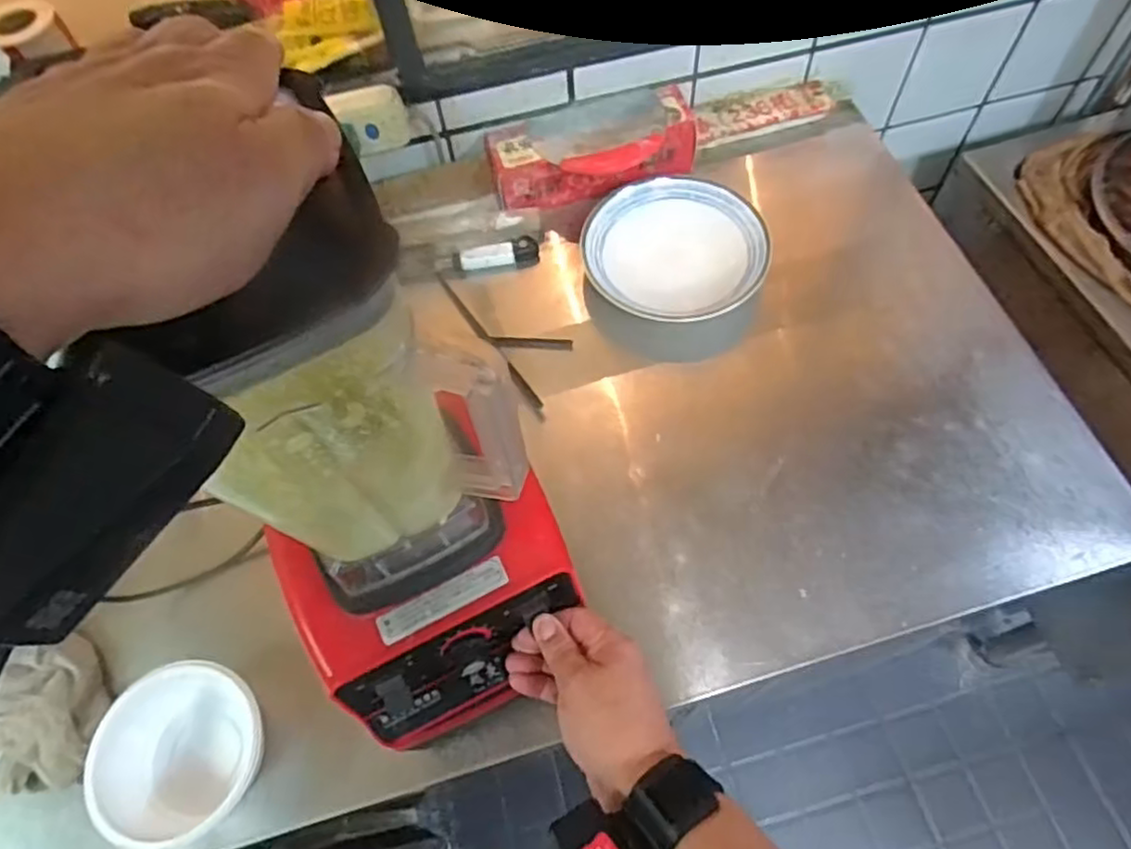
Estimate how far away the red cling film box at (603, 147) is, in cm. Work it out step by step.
Edge pixels: (492, 177), (695, 120)
Physical span ≈ 24.3 cm
Span in the image = √((695 - 492)² + (177 - 120)²) = 211 px
Focal length ≈ 700 px
Distance = focal length · physical span / span in the image = 700 · 24.3 / 211 = 80.6 cm
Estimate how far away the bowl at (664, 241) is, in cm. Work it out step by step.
Edge pixels: (579, 246), (771, 246)
Physical span ≈ 21.0 cm
Span in the image = 771 - 579 = 192 px
Distance = focal length · physical span / span in the image = 700 · 21.0 / 192 = 76.6 cm
